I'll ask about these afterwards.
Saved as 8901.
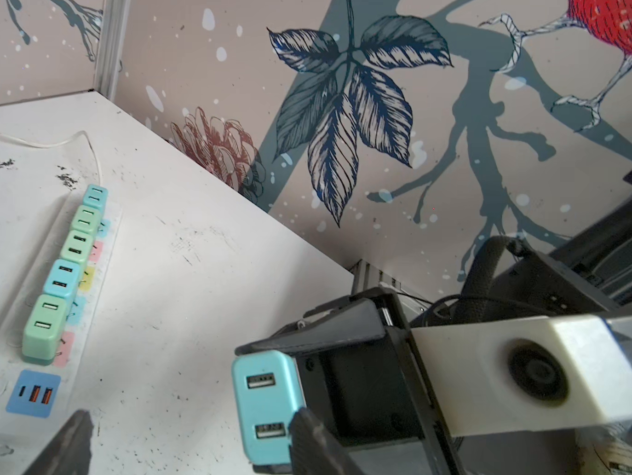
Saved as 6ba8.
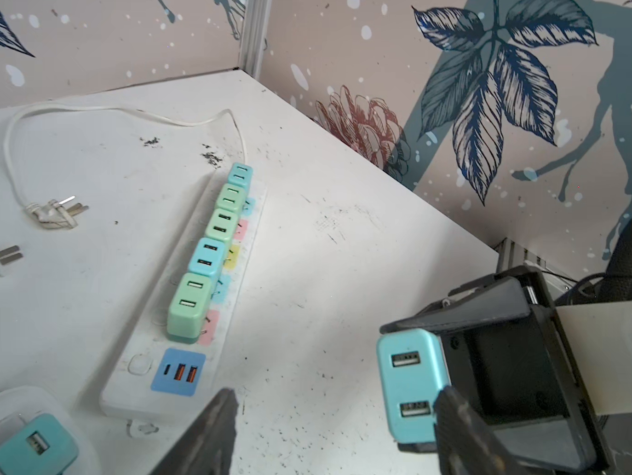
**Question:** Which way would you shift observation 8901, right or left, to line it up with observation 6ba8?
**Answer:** right

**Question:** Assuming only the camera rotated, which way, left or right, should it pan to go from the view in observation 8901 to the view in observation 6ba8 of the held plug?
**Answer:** left

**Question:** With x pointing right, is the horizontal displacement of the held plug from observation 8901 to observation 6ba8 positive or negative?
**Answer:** positive

